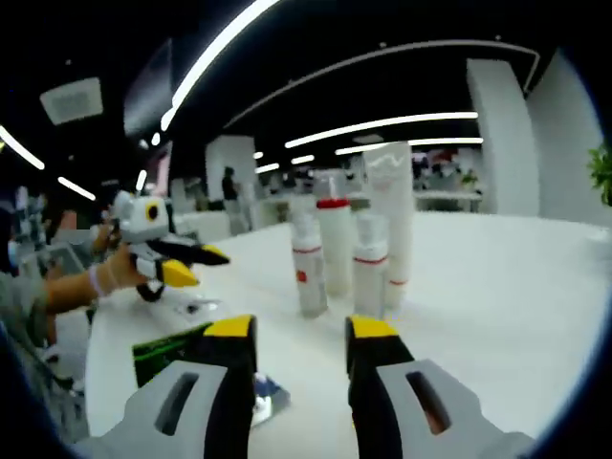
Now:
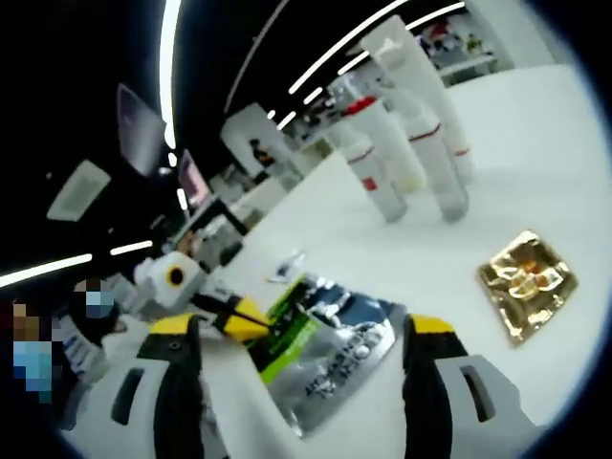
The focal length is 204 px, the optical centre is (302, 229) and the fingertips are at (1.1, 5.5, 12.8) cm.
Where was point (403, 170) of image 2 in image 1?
[336, 275]
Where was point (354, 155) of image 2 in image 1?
[300, 247]
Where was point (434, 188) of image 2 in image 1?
[355, 306]
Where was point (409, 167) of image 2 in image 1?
[343, 276]
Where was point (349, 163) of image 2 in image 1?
[293, 250]
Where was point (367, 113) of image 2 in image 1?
[332, 214]
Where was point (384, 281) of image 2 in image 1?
[276, 365]
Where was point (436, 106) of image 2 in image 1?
[393, 238]
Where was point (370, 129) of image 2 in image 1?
[325, 231]
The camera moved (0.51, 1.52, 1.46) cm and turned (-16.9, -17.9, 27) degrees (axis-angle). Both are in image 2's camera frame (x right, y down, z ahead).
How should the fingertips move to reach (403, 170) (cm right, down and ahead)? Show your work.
Same point in image 1: (336, 275)
Lens distortion: too large to triangulate
Depth by eye ≈ 22.0 cm
Right of the camera ≈ 12.3 cm
Down from the camera ≈ -7.2 cm
Offset = (right, down, depth) - fingertips = (12.3, -7.2, 22.0) - (1.1, 5.5, 12.8) = (11.2, -12.7, 9.2) cm
Would the fingertips close on that exact spot? no
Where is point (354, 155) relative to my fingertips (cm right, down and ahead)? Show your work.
Same point in image 1: (300, 247)
Lens distortion: too large to triangulate
Depth by eye ≈ 18.4 cm
Right of the camera ≈ 5.0 cm
Down from the camera ≈ -7.2 cm
Offset = (right, down, depth) - fingertips = (5.0, -7.2, 18.4) - (1.1, 5.5, 12.8) = (3.9, -12.7, 5.6) cm
Would the fingertips close on that exact spot? no
